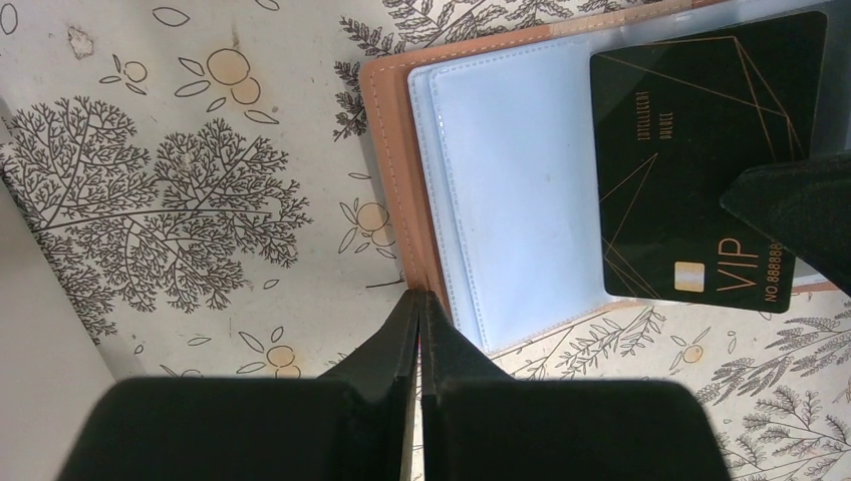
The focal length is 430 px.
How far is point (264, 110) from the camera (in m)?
0.13
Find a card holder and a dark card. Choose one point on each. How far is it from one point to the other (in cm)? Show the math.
Card holder: pixel (501, 102), depth ≈ 13.1 cm
Dark card: pixel (704, 97), depth ≈ 12.3 cm
Difference in the image plane ≈ 5.7 cm
Depth difference = 13.1 - 12.3 = 0.8 cm
Total distance = √(difference in the image plane² + depth difference²) = √(5.7² + 0.8²) = 5.8 cm
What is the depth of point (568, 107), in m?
0.14
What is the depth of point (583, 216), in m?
0.15
